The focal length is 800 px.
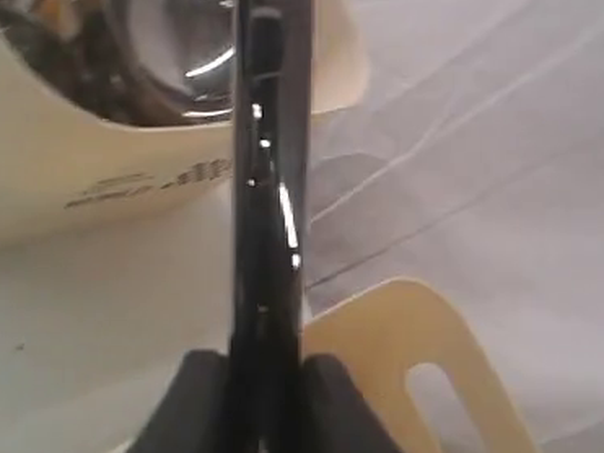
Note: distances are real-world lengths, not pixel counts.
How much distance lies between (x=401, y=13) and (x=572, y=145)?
0.17 meters

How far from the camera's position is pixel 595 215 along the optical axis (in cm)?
50.7

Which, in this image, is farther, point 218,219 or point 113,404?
point 218,219

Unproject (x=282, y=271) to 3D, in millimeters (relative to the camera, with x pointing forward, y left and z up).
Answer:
(111, 3, -6)

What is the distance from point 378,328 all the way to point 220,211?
201mm

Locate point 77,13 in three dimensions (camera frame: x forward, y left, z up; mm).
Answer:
(413, 116, 109)

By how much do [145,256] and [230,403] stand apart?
0.41 metres

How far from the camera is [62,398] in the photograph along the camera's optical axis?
1.372 feet

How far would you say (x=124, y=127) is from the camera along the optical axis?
0.33 m

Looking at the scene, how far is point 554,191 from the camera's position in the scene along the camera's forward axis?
0.53 m

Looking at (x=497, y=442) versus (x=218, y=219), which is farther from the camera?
(x=218, y=219)

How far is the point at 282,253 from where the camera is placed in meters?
0.11

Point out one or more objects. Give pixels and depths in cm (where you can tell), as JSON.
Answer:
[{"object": "knife", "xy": [272, 121], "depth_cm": 11.0}, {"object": "triangle bin", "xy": [446, 416]}]

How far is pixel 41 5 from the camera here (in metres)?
0.46

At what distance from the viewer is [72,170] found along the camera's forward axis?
1.155 feet

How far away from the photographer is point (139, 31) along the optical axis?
0.42m

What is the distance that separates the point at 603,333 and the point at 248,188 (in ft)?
1.46

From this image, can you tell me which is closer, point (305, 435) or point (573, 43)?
point (305, 435)
